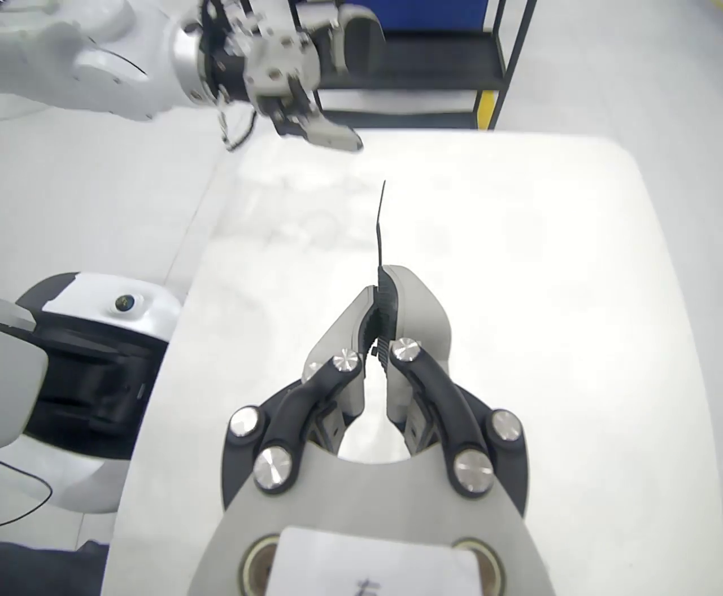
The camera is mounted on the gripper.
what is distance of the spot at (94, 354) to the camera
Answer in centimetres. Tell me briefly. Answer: 64 cm, roughly.
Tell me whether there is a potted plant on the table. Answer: No, there isn't.
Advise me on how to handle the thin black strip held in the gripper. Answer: Keep a gentle but firm grip on it and move slowly so that it doesn't bend or slip out.
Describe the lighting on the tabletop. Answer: Bright, with washed-out white areas.
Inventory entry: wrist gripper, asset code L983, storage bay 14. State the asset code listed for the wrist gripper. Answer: The asset code listed for the wrist gripper is L983.
